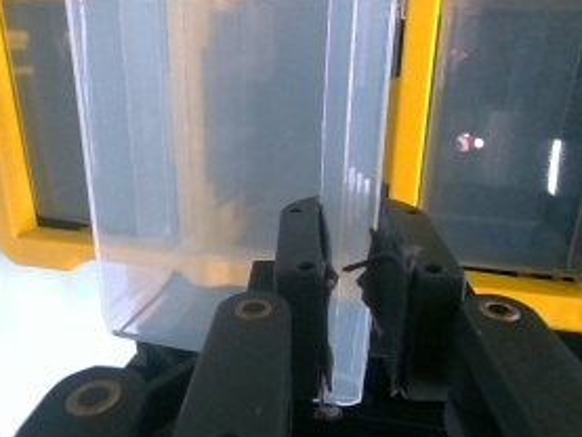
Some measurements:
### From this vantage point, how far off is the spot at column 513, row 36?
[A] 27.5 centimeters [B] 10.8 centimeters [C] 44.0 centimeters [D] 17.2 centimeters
[D] 17.2 centimeters

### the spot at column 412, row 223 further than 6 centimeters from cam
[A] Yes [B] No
[A] Yes

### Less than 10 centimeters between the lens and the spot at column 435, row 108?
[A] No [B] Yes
[A] No

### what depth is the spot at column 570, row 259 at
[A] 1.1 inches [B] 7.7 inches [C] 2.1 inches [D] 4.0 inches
[B] 7.7 inches

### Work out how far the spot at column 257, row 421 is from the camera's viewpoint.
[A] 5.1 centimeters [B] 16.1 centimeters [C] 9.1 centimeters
[A] 5.1 centimeters

